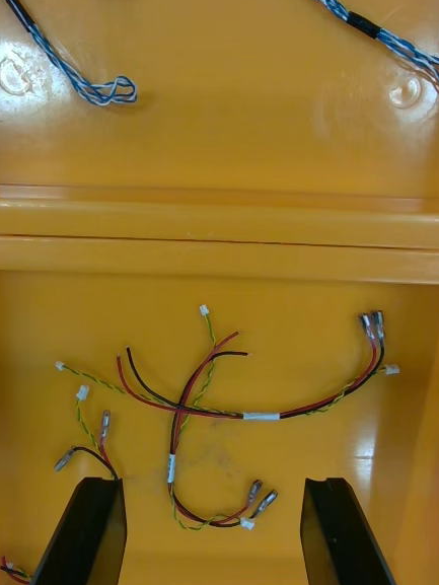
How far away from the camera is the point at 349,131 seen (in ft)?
0.716

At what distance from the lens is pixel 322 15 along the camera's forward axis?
20.3 centimetres

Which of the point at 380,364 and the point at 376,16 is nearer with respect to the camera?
the point at 376,16

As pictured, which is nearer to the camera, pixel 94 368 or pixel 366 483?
pixel 94 368

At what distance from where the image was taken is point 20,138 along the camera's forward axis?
0.219m

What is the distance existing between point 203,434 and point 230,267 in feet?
0.473

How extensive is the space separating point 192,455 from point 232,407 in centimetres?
4.7

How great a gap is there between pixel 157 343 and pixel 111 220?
0.104 metres

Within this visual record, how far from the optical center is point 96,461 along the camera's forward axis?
27.5cm

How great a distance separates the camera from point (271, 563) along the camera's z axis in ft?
0.985

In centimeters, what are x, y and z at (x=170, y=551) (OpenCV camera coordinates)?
(-3.7, 19.5, 29.7)

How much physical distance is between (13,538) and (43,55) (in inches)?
12.91

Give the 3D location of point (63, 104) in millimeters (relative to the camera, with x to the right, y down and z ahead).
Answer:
(-84, -101, 214)

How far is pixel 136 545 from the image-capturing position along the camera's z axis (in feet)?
0.970

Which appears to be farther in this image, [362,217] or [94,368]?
[94,368]

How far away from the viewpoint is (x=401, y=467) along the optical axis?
0.913 ft

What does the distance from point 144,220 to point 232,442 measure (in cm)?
17.2

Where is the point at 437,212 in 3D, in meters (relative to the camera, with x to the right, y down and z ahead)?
(0.097, -0.036, 0.178)

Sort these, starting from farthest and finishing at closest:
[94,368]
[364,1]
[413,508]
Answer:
[413,508]
[94,368]
[364,1]

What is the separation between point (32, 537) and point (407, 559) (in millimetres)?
275

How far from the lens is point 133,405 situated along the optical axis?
26.3 centimetres

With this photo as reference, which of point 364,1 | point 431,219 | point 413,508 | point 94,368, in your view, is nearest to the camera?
point 431,219

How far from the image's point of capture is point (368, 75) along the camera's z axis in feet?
0.691
